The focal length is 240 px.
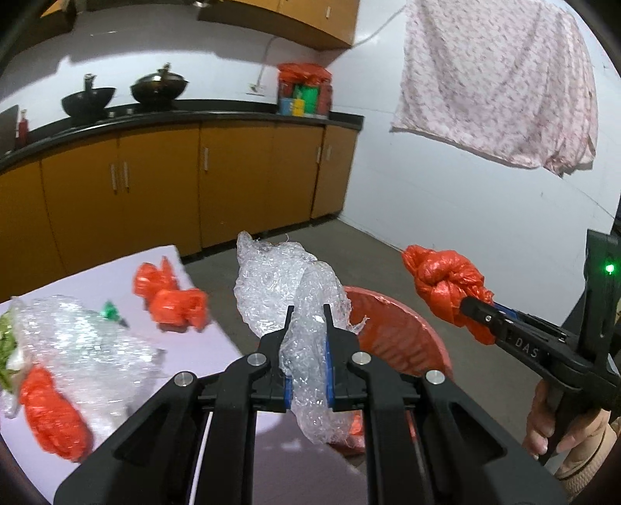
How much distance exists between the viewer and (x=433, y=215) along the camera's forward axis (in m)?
1.370

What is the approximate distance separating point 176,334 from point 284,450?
19.1 centimetres

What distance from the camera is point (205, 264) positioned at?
1179mm

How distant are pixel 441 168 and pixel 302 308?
1.495 meters

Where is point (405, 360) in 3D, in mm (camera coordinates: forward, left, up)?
(364, -166, -189)

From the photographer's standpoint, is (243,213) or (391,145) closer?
(243,213)

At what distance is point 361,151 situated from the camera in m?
1.610

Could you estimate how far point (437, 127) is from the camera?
3.785 ft

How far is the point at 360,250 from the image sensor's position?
1.546 m

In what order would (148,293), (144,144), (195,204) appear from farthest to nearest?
(195,204)
(144,144)
(148,293)

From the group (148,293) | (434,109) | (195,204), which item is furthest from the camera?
(434,109)

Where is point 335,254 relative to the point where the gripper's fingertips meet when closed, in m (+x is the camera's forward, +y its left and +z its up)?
(1.337, -0.159, 0.025)

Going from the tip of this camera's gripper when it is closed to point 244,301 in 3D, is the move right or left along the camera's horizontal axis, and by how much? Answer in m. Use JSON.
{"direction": "left", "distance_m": 0.040}

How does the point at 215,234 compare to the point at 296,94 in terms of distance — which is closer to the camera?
the point at 215,234

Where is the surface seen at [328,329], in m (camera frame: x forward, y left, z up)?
(0.096, -0.008, -0.032)

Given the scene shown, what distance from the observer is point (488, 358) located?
0.837 meters

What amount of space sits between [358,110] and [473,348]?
1.692 m

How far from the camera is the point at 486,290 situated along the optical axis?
6.84 inches

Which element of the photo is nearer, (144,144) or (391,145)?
(144,144)

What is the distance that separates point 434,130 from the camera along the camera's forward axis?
46.29 inches

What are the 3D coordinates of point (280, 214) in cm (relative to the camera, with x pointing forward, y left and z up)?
(146.4, 18.0, 23.6)

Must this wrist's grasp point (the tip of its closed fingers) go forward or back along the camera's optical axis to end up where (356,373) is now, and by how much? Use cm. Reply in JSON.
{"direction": "back", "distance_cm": 6.0}

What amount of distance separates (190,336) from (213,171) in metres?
0.957

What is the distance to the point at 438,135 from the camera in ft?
3.826

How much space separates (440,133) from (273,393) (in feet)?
5.099

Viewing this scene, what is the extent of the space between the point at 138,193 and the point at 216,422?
1.075m

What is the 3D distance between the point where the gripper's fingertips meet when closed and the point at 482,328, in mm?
154
